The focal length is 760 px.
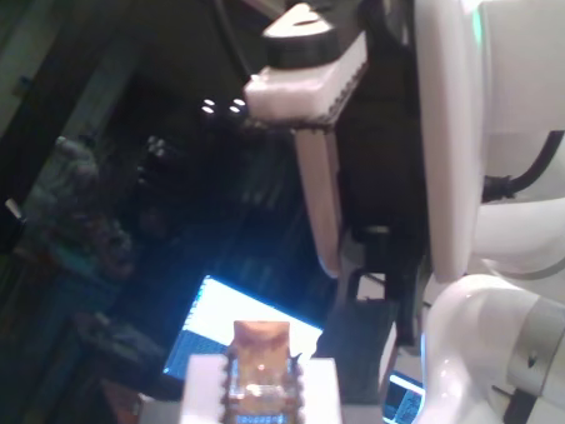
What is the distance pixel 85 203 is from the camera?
2974mm

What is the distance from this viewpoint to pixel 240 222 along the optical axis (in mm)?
3156

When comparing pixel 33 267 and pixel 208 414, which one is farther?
pixel 33 267

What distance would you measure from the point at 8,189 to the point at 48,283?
1.252ft

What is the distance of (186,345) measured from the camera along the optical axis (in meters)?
2.186

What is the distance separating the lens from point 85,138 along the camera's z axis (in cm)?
299.4

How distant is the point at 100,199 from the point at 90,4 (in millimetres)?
744

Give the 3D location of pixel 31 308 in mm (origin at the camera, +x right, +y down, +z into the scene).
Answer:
(-939, 360, 2873)

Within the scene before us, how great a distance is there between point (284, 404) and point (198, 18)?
3140mm

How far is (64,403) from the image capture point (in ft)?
9.379

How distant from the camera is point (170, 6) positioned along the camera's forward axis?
309.7cm

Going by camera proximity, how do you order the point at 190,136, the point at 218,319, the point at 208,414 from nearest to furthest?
the point at 208,414 → the point at 218,319 → the point at 190,136

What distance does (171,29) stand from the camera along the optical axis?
122.05 inches

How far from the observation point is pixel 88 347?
2.840m

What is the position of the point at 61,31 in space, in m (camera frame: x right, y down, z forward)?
(-0.828, -0.676, 2.866)

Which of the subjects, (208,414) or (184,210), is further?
(184,210)

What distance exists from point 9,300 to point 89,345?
0.344m

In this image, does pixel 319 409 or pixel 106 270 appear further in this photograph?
pixel 106 270

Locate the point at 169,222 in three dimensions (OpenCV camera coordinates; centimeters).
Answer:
(-45.6, 4.0, 306.7)

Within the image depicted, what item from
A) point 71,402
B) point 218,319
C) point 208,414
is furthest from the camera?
point 71,402

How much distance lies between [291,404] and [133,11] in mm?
3066

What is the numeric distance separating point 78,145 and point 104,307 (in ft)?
2.086

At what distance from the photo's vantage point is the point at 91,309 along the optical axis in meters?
2.957
